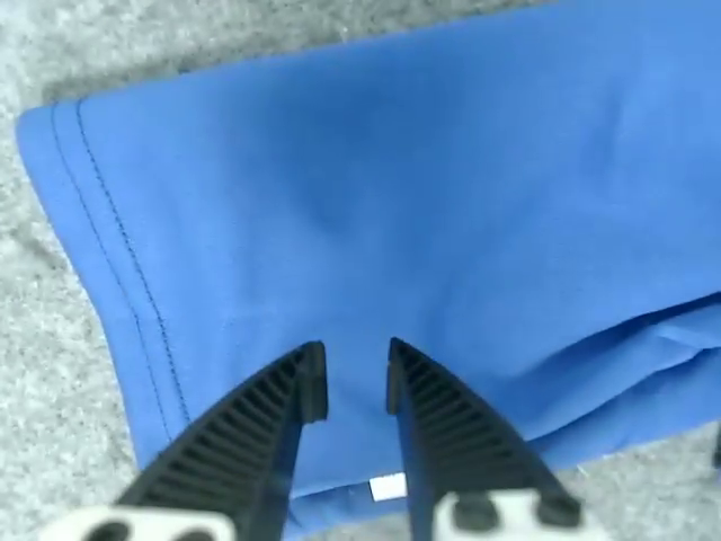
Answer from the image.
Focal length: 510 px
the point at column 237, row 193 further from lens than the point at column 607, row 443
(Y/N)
N.
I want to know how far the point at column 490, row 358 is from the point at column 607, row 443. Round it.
5 centimeters.
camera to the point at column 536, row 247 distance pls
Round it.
16 centimeters.
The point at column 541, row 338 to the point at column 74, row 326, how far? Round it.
15 centimeters.
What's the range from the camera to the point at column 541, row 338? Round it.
17 centimeters.
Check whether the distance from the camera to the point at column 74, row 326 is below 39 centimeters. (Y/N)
Y.
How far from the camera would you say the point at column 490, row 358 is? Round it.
17 centimeters.
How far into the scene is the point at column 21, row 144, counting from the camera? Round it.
15 centimeters.
